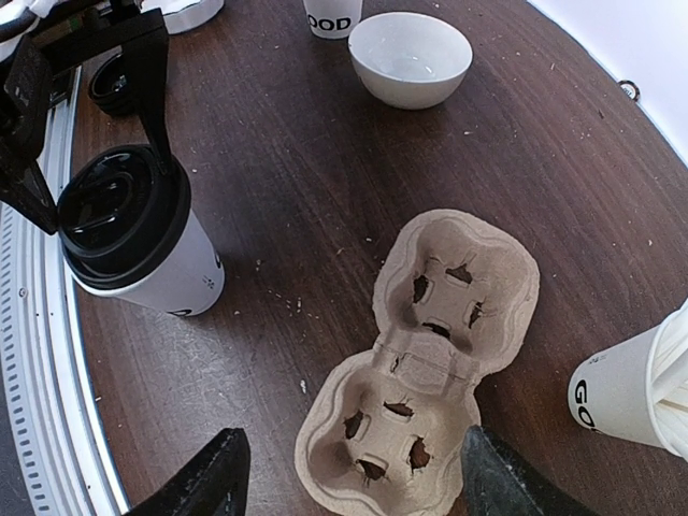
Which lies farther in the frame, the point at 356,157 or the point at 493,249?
the point at 356,157

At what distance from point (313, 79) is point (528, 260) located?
288 mm

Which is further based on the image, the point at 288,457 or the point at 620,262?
the point at 620,262

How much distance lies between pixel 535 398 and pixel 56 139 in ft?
1.99

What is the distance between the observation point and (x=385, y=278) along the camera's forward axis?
0.770 feet

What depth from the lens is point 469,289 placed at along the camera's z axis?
27.2cm

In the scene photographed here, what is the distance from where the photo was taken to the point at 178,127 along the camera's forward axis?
34.8 cm

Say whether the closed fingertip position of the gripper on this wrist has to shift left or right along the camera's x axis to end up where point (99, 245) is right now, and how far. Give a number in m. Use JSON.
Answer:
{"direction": "left", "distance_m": 0.126}

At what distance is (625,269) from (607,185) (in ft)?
0.31

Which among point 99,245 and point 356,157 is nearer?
point 99,245

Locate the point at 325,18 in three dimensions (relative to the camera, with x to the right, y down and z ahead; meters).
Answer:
(-0.029, -0.276, 0.364)

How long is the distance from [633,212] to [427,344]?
0.28 metres

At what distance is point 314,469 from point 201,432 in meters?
0.10

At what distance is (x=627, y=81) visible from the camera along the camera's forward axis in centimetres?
38.2

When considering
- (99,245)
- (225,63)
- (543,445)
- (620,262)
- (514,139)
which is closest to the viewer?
(99,245)

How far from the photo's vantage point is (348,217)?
0.989ft

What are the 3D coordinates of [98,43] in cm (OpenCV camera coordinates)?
(-10.0, -8.4, 10.4)

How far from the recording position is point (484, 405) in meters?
0.24

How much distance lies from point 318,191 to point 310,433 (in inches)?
7.73

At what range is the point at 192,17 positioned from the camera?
1.323 ft

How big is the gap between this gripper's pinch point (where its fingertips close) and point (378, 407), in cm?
16.0

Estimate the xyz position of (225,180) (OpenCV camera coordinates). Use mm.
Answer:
(-115, -69, 320)

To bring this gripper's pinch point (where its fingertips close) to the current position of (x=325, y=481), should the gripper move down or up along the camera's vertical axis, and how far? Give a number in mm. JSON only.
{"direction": "down", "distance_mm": 81}

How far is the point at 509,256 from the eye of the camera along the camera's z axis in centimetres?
24.3

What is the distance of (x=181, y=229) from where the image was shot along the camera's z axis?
0.590ft

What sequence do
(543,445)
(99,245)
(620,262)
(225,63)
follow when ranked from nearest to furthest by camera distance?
1. (99,245)
2. (543,445)
3. (620,262)
4. (225,63)

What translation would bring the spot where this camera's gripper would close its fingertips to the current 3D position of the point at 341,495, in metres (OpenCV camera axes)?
(-0.007, 0.086, 0.091)
